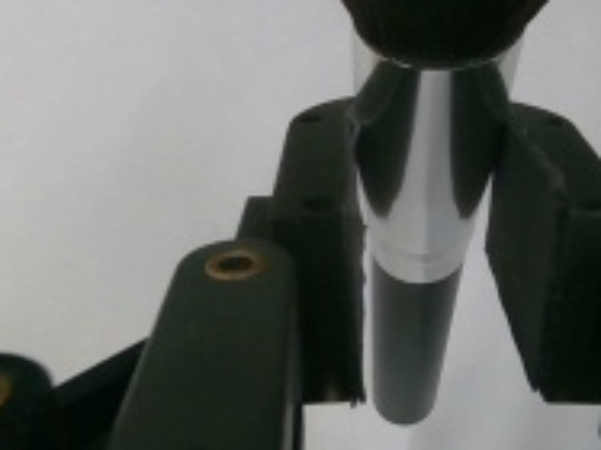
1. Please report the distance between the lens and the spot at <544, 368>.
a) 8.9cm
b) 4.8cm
a
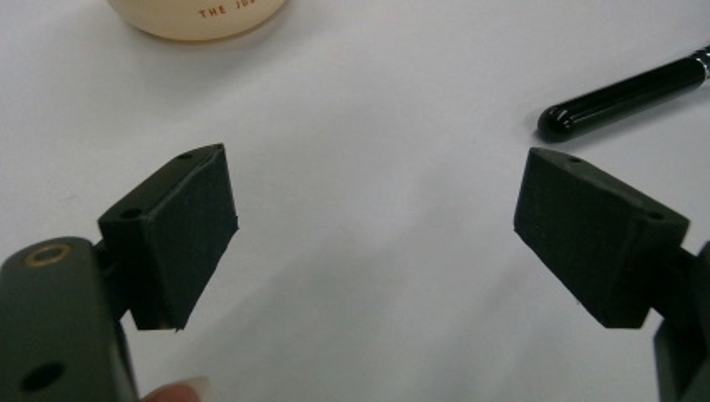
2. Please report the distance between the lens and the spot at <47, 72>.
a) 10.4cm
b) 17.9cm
b
